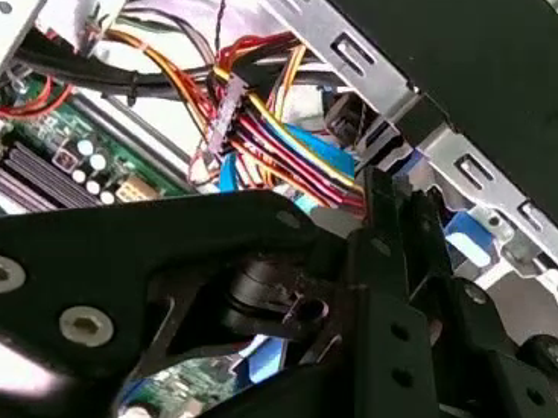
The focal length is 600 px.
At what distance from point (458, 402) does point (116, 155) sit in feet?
0.918

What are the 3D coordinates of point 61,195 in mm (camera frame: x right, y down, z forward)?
(-120, -7, 354)

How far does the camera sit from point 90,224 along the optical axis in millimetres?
89

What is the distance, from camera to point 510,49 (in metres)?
0.146

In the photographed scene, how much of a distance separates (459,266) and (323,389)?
12.6cm

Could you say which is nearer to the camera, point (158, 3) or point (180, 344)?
point (180, 344)

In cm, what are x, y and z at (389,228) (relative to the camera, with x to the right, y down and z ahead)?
(2.6, 0.5, 13.7)

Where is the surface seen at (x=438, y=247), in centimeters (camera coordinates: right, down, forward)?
(3.8, 0.9, 13.9)

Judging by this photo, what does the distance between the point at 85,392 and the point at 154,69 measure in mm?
286

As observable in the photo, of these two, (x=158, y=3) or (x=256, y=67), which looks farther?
(x=158, y=3)

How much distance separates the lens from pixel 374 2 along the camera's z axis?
14.6cm

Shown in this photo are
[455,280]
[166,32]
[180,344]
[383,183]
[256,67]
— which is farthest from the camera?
[166,32]

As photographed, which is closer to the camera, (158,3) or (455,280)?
(455,280)

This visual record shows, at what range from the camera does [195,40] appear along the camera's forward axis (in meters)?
0.308

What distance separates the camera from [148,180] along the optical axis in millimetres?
349

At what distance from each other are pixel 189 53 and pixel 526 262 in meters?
0.204

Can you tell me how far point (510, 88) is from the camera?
15.0cm

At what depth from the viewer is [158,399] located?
42.5 cm

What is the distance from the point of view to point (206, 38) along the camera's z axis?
318 mm

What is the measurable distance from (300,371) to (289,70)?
0.187 metres

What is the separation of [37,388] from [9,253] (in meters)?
0.018

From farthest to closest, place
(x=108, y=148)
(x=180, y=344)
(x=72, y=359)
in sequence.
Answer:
(x=108, y=148), (x=180, y=344), (x=72, y=359)

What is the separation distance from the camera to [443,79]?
0.151 m
